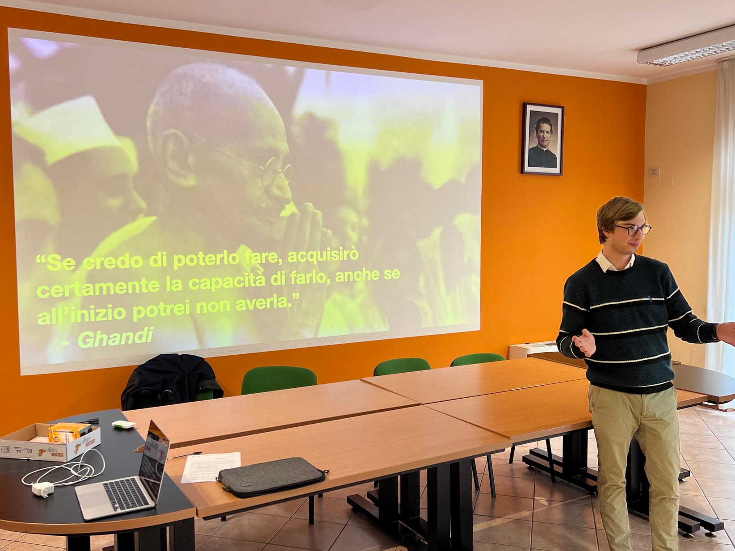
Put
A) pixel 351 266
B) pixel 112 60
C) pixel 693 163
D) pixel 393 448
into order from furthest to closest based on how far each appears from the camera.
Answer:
pixel 693 163 → pixel 351 266 → pixel 112 60 → pixel 393 448

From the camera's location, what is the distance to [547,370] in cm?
412

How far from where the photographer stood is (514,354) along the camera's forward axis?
5968 millimetres

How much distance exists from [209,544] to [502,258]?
367 centimetres

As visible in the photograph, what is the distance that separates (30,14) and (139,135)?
96 centimetres

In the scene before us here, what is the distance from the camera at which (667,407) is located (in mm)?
2915

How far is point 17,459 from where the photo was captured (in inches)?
95.4

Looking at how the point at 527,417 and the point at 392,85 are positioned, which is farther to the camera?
the point at 392,85

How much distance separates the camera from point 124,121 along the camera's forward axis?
4260mm

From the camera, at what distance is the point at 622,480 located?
2.96 metres

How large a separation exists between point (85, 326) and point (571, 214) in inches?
177

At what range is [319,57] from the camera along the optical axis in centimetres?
492

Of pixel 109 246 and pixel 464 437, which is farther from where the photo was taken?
pixel 109 246

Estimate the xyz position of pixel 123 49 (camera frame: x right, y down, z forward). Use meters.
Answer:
(-1.64, -1.51, 4.23)

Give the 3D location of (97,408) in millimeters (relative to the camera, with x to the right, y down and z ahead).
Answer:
(-1833, 902, 4294)

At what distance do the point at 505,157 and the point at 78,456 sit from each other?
454 cm

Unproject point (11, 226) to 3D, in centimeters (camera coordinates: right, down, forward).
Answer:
(-225, -31, 397)

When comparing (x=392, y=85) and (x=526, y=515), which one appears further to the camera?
(x=392, y=85)

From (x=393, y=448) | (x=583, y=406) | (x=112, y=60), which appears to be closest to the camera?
(x=393, y=448)

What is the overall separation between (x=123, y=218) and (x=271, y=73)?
1529 millimetres

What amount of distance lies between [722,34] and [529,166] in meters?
1.79

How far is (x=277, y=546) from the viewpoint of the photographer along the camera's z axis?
3.36 meters

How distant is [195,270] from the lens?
4543 mm
